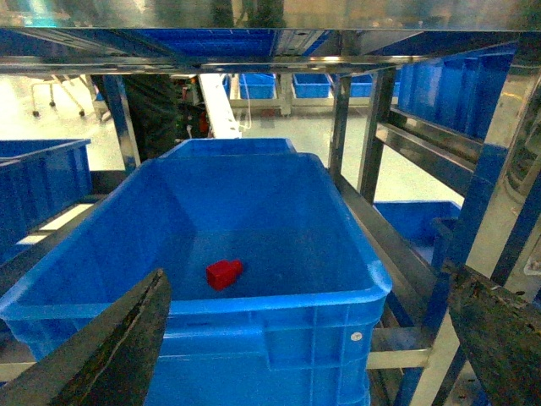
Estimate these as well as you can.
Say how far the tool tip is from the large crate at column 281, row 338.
I estimate 0.201 m.
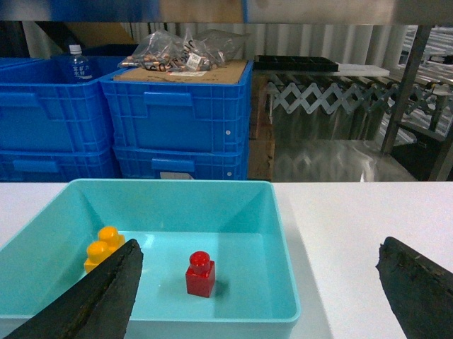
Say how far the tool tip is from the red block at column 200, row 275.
I estimate 0.277 m.
